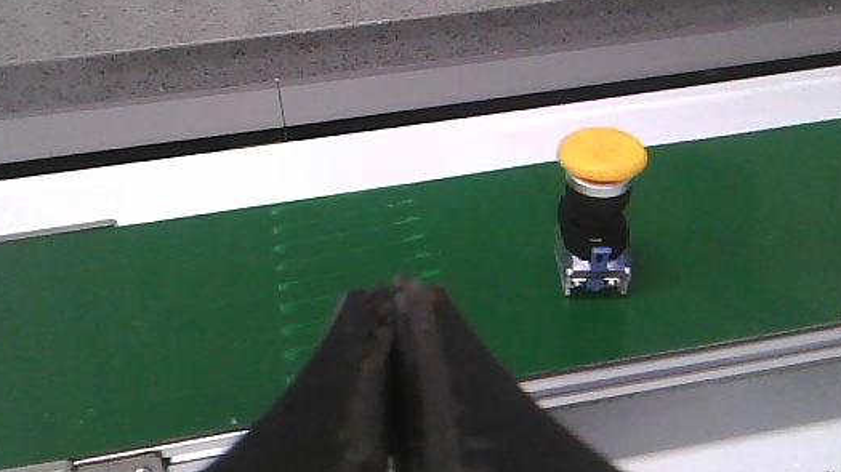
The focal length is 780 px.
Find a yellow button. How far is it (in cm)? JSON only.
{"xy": [606, 156], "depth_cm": 33.2}
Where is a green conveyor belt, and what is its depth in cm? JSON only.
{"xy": [119, 338], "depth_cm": 37.2}
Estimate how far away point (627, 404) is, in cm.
40.5
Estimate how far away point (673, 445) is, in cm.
38.4
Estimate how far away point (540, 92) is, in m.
0.640
